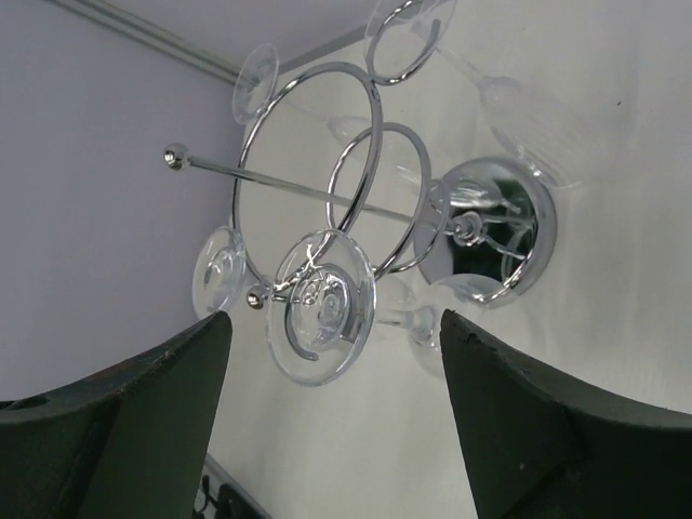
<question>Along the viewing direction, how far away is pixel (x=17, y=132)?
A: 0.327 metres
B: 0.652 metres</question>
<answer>B</answer>
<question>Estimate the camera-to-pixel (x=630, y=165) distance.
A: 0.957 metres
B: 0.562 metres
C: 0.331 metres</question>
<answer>C</answer>
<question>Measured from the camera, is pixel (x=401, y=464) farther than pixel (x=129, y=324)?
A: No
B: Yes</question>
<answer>A</answer>
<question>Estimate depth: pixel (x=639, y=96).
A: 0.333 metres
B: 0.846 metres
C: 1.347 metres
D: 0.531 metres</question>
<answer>A</answer>
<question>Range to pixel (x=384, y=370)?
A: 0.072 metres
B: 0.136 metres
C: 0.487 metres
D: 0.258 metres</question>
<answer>C</answer>
